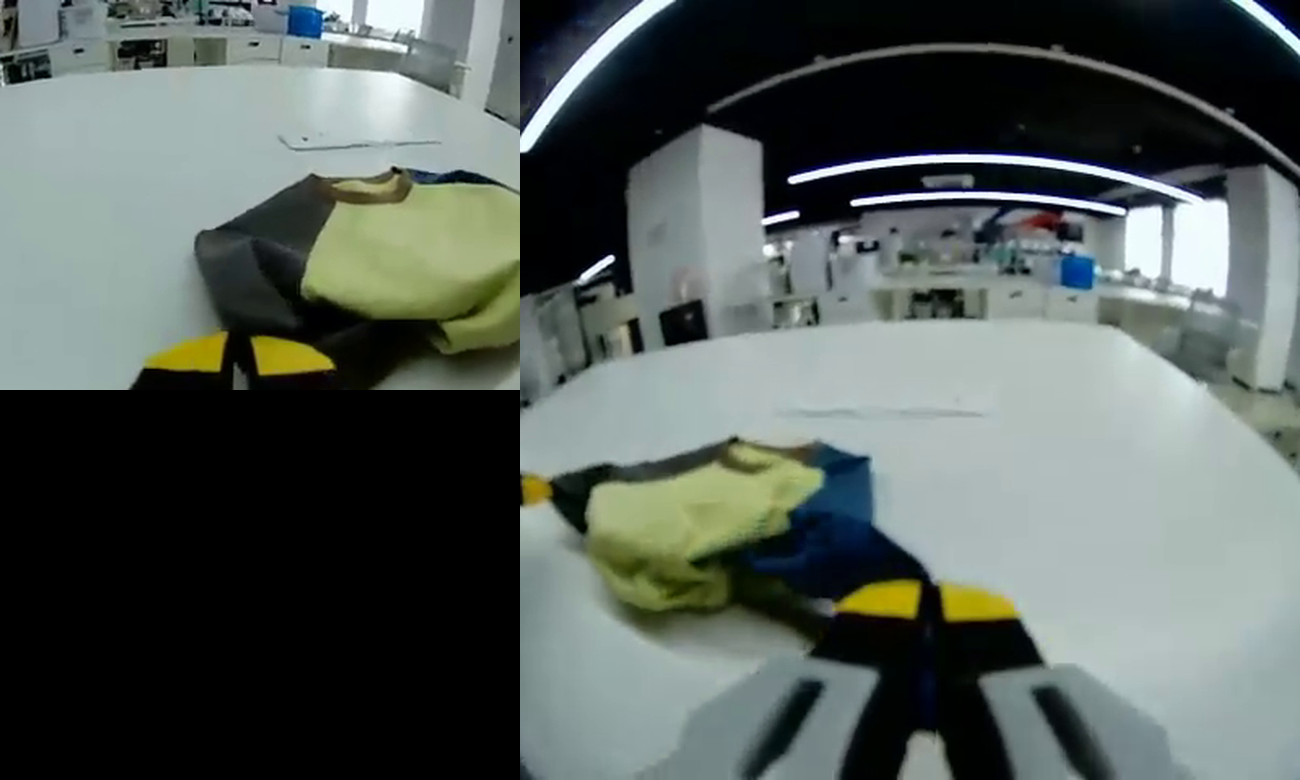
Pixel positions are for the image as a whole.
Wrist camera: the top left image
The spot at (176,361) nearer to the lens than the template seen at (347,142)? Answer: Yes
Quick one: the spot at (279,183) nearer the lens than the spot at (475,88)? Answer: Yes
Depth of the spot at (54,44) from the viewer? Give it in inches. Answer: Roughly 68.4 inches
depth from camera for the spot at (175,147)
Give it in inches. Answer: Roughly 16.7 inches
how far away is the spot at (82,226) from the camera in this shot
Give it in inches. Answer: Roughly 10.5 inches
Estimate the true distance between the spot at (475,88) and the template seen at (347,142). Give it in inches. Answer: Roughly 174.0 inches
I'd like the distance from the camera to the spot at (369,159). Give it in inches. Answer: Roughly 17.4 inches
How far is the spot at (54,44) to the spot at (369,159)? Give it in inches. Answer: Roughly 83.7 inches
